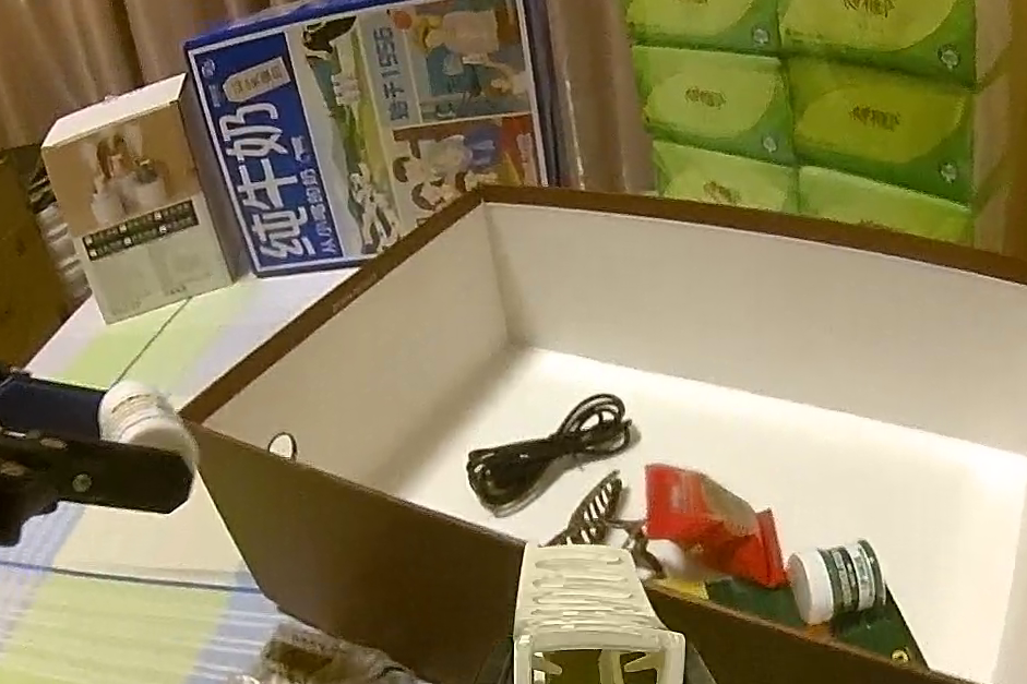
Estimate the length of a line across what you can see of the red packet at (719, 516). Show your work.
Real span ≈ 3.4 cm
Edge pixels: (699, 559), (731, 493)
Apparent span = √((731 − 699)² + (559 − 493)²) = 73 px
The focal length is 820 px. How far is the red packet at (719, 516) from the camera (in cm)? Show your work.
Depth = focal length × real span / apparent span = 820 × 3.4 / 73 = 38.2 cm
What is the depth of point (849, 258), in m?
0.389
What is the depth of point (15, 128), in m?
1.491
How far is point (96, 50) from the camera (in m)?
1.299
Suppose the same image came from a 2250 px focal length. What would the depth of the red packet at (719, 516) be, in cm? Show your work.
Depth = focal length × real span / apparent span = 2250 × 3.4 / 73 = 104.8 cm
